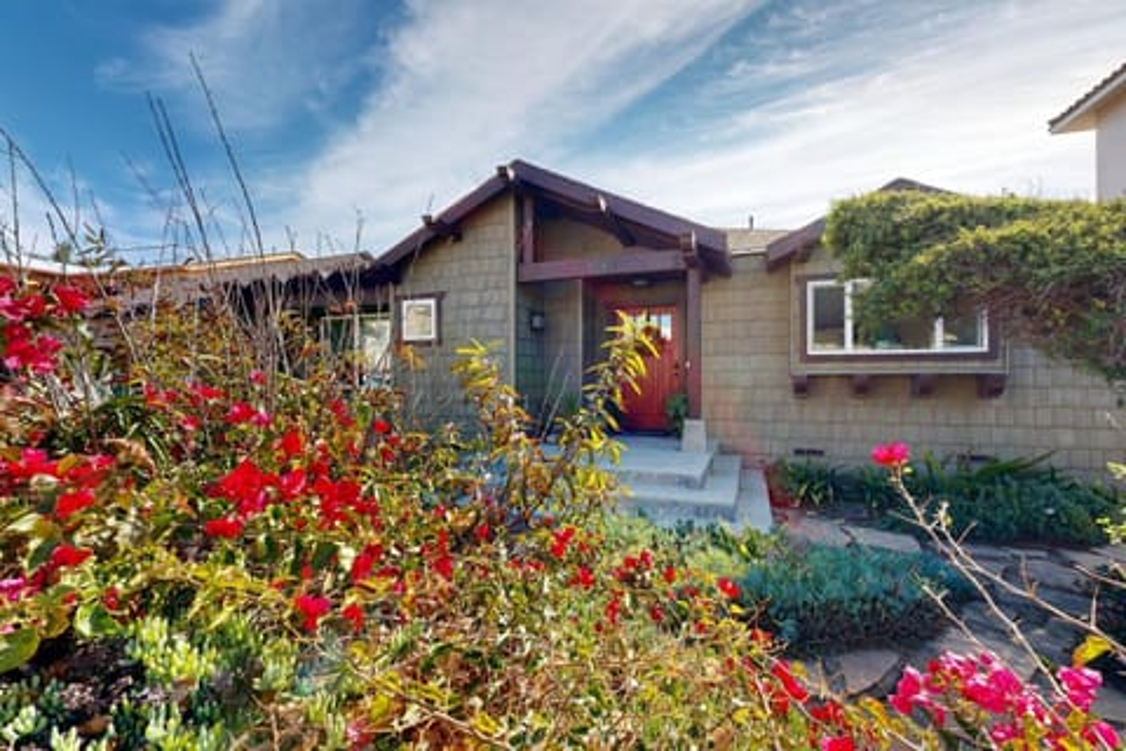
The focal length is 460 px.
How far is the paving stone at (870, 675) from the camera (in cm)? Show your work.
Edges: (844, 664), (905, 664)
Physical span ≈ 34.2 cm
Span in the image = 905 − 844 = 61 px
Depth = focal length × physical span / span in the image = 460 × 34.2 / 61 = 257.9 cm
